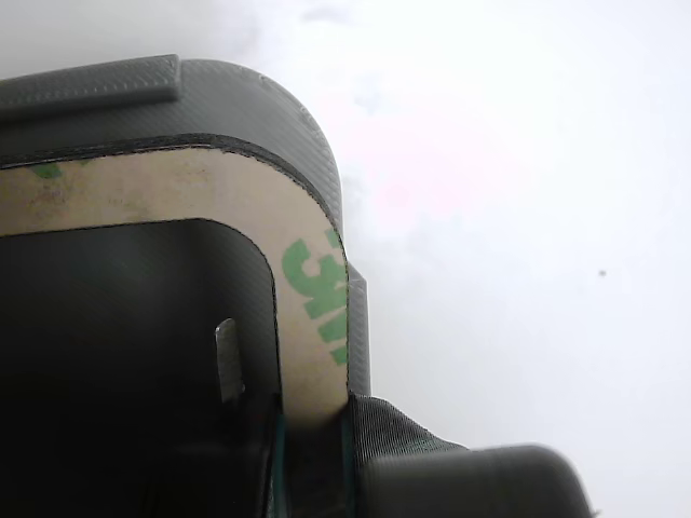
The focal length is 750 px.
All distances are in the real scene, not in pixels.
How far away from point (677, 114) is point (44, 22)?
207 millimetres

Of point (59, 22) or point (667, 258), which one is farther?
point (667, 258)

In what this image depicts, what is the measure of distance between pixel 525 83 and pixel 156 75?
13.0 centimetres

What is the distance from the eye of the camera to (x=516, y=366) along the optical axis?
239 millimetres

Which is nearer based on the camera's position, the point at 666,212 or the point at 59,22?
the point at 59,22

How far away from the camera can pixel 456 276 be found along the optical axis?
22.7cm

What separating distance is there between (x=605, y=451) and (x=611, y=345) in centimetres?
4.3

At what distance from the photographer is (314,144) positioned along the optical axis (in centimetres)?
15.2

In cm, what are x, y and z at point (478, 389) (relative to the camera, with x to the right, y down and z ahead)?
(3.9, 3.7, 23.8)

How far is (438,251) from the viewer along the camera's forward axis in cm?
22.4

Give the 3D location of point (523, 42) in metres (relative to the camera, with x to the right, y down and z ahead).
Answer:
(0.051, -0.072, 0.213)

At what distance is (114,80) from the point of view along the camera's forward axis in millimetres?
120

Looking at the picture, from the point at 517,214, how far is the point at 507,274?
1.9 cm

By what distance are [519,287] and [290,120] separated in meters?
0.112

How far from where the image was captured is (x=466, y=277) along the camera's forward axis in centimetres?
22.8

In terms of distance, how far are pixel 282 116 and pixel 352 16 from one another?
68 millimetres

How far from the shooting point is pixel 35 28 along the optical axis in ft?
0.588

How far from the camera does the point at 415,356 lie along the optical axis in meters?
0.230

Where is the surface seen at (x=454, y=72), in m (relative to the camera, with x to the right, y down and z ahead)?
(0.028, -0.060, 0.211)

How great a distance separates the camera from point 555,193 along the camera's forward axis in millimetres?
228
